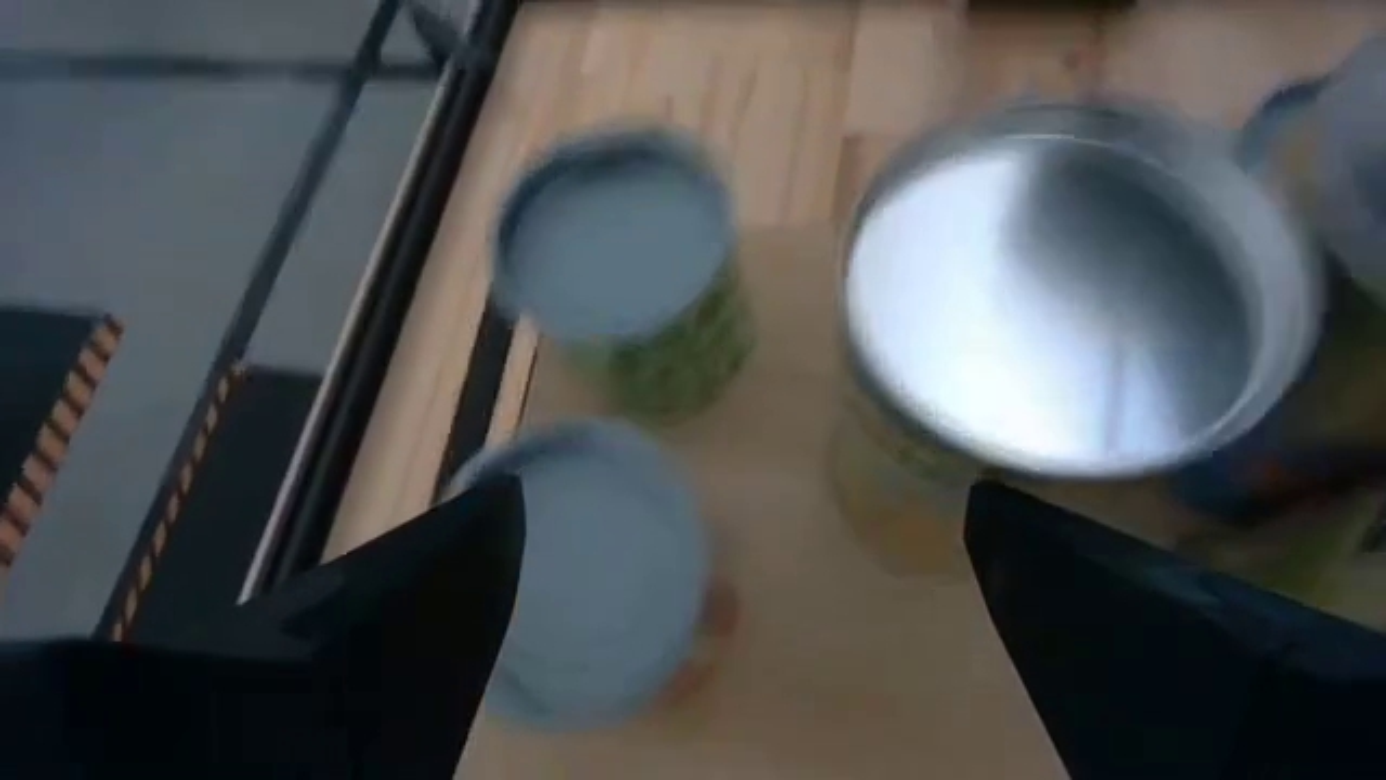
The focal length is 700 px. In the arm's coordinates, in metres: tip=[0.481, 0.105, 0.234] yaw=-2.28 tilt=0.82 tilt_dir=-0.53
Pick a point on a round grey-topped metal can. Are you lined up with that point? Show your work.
Round grey-topped metal can: at (1086, 284)
Where the gripper would land, going straight down: (801, 611)
Error right in the picture ~ 0.057 m
Error up in the picture ~ 0.038 m
Picture right, in the arm's axes = (cos(yaw), sin(yaw)) = (cos(-2.28), sin(-2.28)) = (-0.651, -0.759)
Picture up, in the arm's axes = (-sin(yaw), cos(yaw)) = (0.759, -0.651)
Move = error right * picture right + error up * picture up = 0.057 * (-0.651, -0.759) + 0.038 * (0.759, -0.651) = (-0.008, -0.068) m
Goal = tip + move = (0.481, 0.105) + (-0.008, -0.068) = (0.473, 0.037) m
Length of the move = sqrt((-0.008)**2 + (-0.068)**2) = 0.068 m
Lined up (within 0.02 m)? 0.068 >= 0.02, so no
